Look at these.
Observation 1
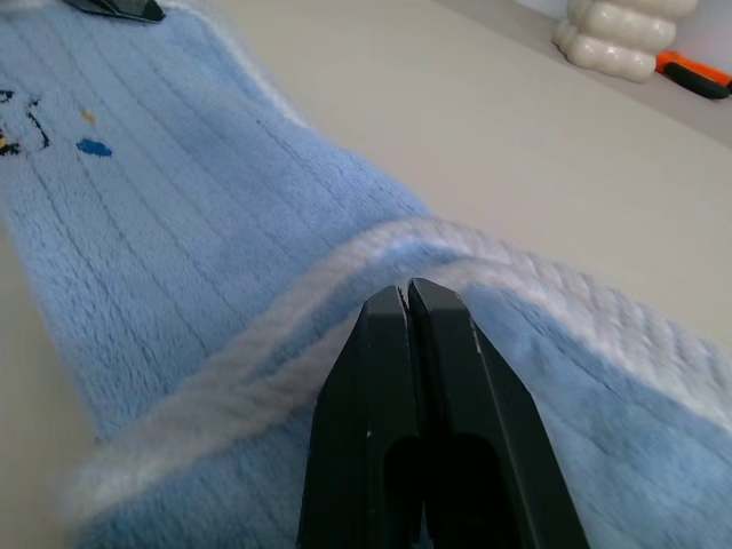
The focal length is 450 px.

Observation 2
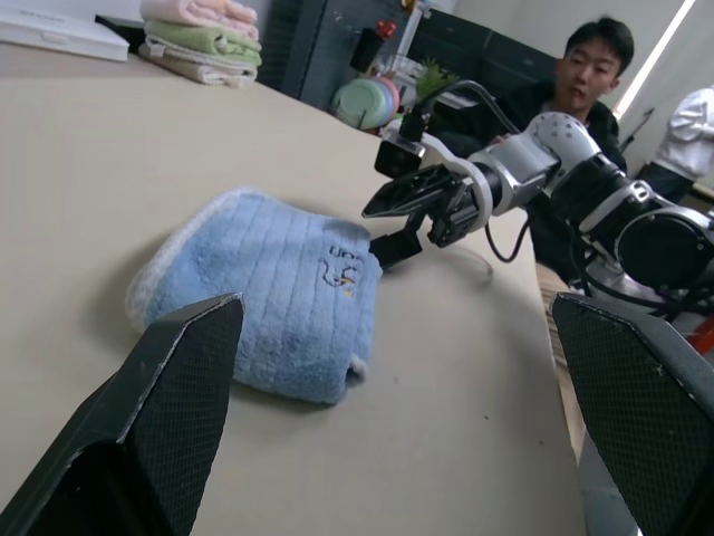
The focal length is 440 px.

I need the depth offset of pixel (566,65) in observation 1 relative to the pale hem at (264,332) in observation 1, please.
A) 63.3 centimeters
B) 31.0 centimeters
B) 31.0 centimeters
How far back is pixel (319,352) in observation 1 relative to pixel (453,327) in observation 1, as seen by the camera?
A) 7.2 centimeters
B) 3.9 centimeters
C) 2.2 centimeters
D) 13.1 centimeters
C) 2.2 centimeters
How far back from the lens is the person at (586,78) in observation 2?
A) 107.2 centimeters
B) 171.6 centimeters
A) 107.2 centimeters
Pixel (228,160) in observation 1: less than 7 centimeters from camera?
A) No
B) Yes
A) No
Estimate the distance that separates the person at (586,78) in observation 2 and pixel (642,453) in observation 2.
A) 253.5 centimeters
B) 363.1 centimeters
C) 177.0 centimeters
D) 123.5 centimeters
D) 123.5 centimeters
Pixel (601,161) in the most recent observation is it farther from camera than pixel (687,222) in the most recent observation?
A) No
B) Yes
B) Yes
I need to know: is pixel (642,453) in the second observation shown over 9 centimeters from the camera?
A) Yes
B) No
B) No
